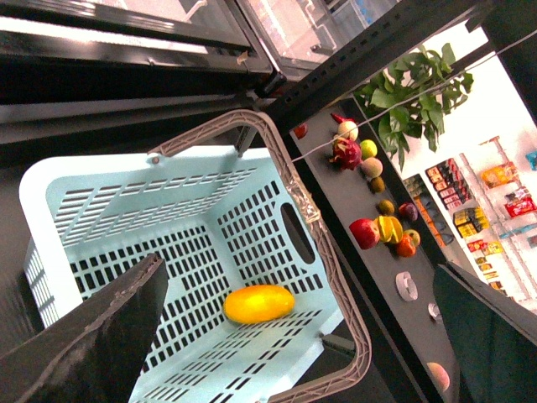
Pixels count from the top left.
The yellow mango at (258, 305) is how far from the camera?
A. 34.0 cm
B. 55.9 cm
B
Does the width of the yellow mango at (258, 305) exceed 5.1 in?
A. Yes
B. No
B
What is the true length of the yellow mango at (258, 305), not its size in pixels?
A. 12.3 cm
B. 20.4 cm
A
